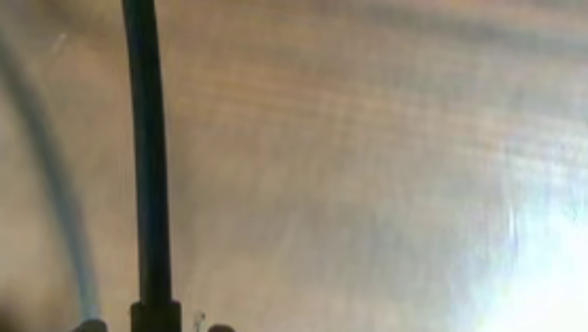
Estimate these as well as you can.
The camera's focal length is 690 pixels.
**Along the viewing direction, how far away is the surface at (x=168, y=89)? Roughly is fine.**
Approx. 13 cm.

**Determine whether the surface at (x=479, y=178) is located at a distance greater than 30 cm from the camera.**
No.

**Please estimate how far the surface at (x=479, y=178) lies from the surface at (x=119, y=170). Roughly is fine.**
Approx. 7 cm.

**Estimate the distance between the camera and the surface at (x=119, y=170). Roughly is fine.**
Approx. 14 cm.

